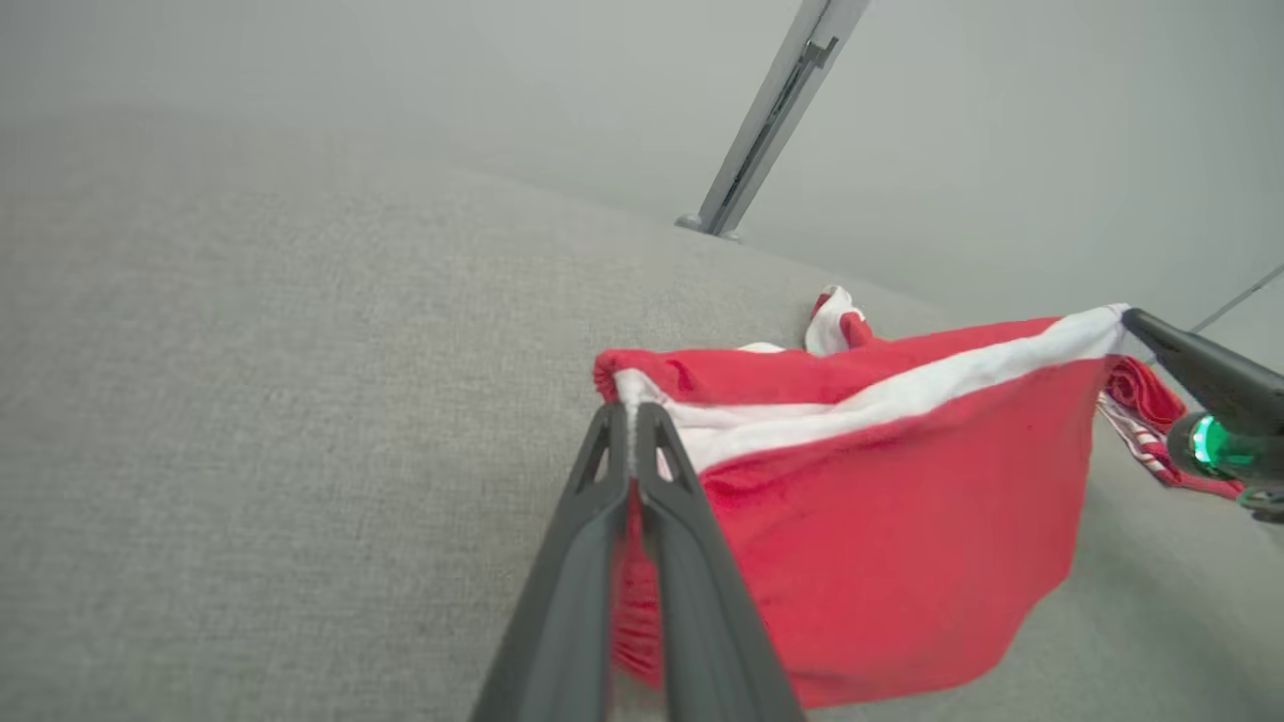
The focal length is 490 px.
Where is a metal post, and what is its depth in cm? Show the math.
Location: (762, 121)
Edges: (754, 101), (796, 125)
Apparent size = sqrt((796 - 754)^2 + (125 - 101)^2) = 48 px
True size: about 6.5 cm
Depth = focal length * true size / apparent size = 490 * 6.5 / 48 = 66.4 cm
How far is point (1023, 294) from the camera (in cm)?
90.3
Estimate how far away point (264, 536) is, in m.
0.150
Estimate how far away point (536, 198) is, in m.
0.354
